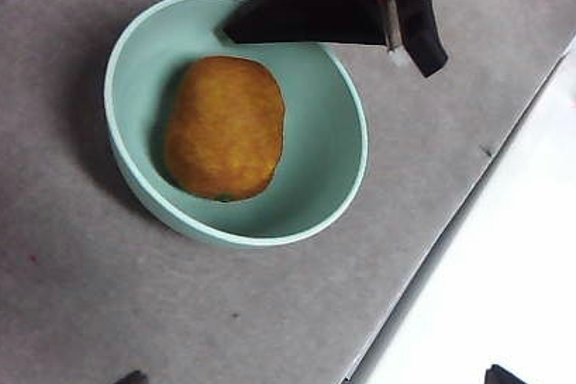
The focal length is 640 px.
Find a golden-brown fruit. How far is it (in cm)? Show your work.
Pixel: (226, 125)
Opposite edges: (218, 198), (231, 57)
Size in the image = √((231 − 218)² + (198 − 57)²) = 142 px
Actual size ≈ 6.6 cm
Depth = focal length × actual size / size in the image = 640 × 6.6 / 142 = 29.7 cm
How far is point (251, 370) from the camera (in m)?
0.303
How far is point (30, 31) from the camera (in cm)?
30.2
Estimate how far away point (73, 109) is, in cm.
30.1
